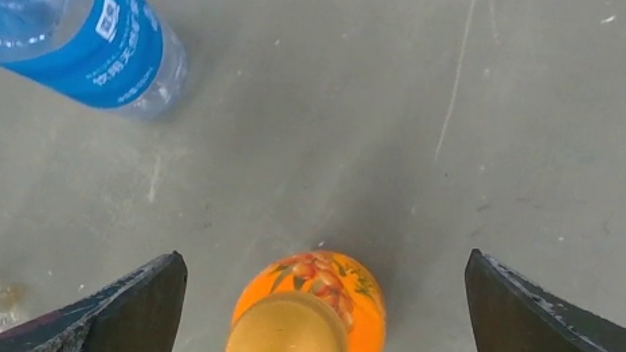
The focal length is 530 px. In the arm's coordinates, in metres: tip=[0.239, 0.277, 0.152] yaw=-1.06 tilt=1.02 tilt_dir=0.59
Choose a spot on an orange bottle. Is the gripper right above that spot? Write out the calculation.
Orange bottle: at (304, 349)
Where the gripper would land: (350, 266)
Offset right in the image ≈ -0.009 m
Offset up in the image ≈ -0.026 m
Image right, in the arm's axes = (cos(yaw), sin(yaw)) = (cos(-1.06), sin(-1.06)) = (0.489, -0.872)
Image up, in the arm's axes = (-sin(yaw), cos(yaw)) = (0.872, 0.489)
Move = offset right × image right + offset up × image up = -0.009 × (0.489, -0.872) + (-0.026) × (0.872, 0.489) = (-0.027, -0.005) m
New position = tip + move = (0.239, 0.277) + (-0.027, -0.005) = (0.212, 0.272) m
Distance to move = √((-0.027)² + (-0.005)²) = 0.027 m
Lined up (within 0.02 m)? 0.027 ≥ 0.02, so no
